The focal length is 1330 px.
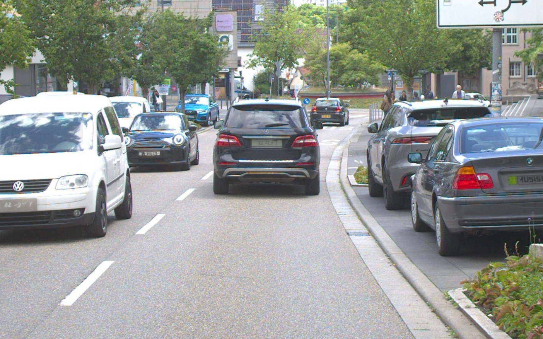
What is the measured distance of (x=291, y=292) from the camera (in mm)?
11609

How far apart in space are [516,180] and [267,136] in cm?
1023

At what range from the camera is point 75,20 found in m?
36.3

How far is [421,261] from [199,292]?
3120 millimetres

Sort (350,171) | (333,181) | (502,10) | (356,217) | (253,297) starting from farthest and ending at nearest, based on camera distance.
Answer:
(350,171) → (333,181) → (502,10) → (356,217) → (253,297)

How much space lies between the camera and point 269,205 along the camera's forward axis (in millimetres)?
21443

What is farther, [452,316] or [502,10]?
[502,10]

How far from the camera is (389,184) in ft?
74.8

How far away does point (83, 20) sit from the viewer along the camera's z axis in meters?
37.1

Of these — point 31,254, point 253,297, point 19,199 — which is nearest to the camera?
point 253,297

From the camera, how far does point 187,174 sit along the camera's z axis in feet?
98.2

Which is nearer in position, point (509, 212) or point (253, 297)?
point (253, 297)

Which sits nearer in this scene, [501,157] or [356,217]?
[501,157]

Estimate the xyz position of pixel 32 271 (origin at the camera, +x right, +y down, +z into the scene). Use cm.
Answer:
(-234, 100, 1300)

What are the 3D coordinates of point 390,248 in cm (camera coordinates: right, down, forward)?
(138, 91, 1543)

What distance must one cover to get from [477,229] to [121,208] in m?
5.51

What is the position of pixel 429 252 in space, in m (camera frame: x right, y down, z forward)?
(1.72, 0.90, 14.51)

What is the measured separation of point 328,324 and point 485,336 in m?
1.24

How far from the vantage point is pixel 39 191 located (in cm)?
1602

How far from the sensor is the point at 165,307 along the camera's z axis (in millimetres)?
10726

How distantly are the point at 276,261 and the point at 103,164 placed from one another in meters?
3.46

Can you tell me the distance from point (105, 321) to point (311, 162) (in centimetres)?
1280

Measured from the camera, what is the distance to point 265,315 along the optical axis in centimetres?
1035
